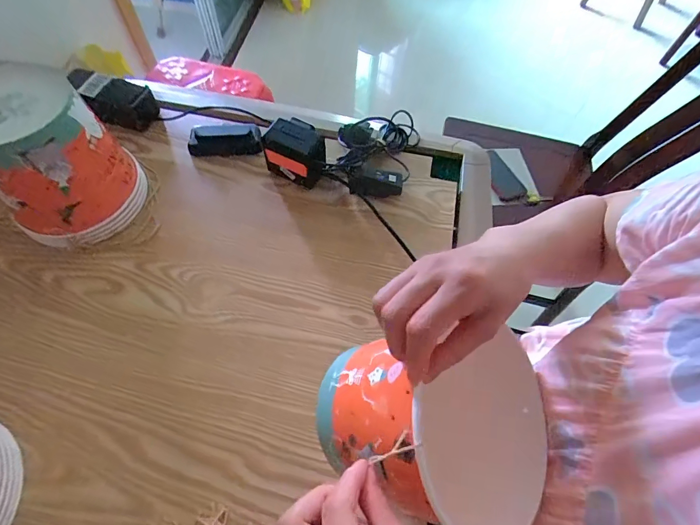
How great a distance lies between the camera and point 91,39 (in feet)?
4.080

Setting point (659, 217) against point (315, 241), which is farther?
point (315, 241)

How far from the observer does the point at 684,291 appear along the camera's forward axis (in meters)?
0.249

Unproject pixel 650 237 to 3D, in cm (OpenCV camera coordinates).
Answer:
(22.2, -1.9, 28.6)

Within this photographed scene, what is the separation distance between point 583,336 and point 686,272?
0.092 metres

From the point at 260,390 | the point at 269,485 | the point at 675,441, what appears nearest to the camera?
the point at 675,441

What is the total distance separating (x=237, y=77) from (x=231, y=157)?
49.5 centimetres

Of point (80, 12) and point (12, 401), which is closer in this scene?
point (12, 401)

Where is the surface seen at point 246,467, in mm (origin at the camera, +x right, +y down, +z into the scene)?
(-104, 206, 390)

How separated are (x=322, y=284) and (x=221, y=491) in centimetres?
24.3

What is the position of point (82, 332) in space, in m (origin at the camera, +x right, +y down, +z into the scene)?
(-0.310, 0.081, 0.450)

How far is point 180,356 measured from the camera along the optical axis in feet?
1.443

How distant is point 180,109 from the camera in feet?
2.131

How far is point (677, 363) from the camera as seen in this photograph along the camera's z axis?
0.240 m

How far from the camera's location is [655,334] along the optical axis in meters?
0.263

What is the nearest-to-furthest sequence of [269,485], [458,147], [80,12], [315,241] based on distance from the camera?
[269,485], [315,241], [458,147], [80,12]

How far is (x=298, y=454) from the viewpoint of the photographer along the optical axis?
0.398 m

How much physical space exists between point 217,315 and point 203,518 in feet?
0.678

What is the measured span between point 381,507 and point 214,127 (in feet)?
1.836

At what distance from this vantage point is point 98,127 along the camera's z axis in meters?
0.460

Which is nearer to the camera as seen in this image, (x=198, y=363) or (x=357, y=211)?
(x=198, y=363)

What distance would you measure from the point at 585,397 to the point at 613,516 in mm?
75

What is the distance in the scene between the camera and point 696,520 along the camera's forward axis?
0.209 m
